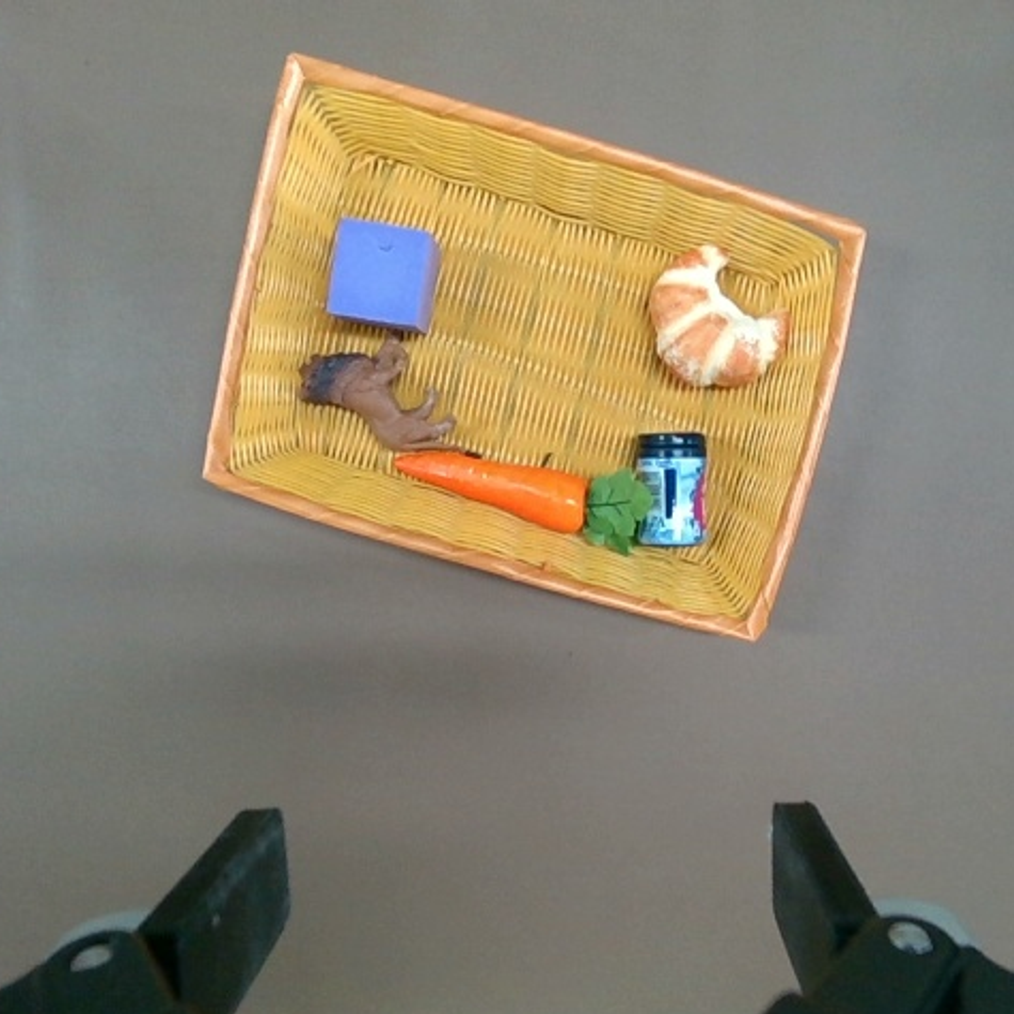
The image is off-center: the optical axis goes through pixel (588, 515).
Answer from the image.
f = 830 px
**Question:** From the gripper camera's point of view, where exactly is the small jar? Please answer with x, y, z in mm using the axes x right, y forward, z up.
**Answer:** 57, 568, 35

